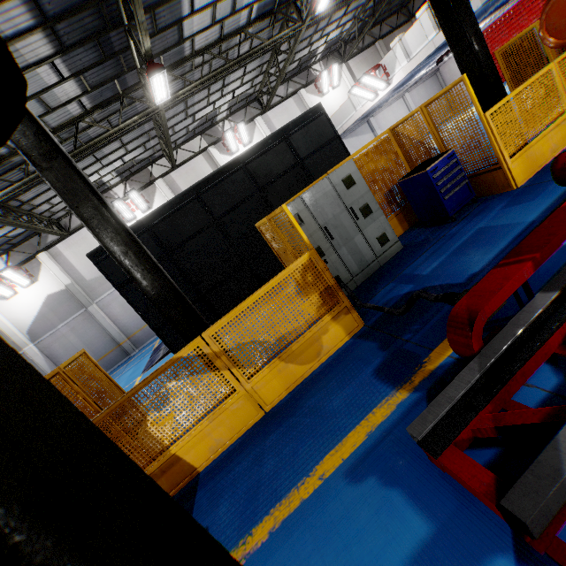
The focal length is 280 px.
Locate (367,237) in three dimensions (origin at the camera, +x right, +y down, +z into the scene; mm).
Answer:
(1759, -949, 5895)

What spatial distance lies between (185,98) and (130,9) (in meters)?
7.24

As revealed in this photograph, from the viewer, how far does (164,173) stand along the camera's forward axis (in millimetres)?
18344

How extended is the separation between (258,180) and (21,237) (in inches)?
595

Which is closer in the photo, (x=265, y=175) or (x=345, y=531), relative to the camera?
(x=345, y=531)

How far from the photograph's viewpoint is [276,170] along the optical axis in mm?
10609

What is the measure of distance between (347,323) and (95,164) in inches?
612

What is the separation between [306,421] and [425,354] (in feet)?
5.31

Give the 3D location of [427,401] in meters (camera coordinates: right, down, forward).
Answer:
(1.38, 1.12, 2.69)

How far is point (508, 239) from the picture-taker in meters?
4.11

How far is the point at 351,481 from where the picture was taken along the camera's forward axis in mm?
2480

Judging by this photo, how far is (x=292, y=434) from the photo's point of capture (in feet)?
11.2

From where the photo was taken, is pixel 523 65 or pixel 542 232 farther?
pixel 523 65

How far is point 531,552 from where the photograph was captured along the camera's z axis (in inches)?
60.6

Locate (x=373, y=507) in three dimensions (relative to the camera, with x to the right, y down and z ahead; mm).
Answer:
(705, 1744, 2201)

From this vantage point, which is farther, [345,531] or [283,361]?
[283,361]

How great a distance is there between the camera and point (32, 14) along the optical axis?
22.0 feet

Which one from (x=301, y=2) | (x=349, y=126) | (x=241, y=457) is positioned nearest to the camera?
(x=241, y=457)

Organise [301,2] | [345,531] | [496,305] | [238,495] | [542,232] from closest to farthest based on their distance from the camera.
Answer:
[345,531]
[496,305]
[542,232]
[238,495]
[301,2]

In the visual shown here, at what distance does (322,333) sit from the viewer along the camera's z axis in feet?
14.1

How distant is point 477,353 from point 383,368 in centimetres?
119

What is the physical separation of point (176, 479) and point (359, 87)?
18619 mm

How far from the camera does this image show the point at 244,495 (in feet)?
10.1
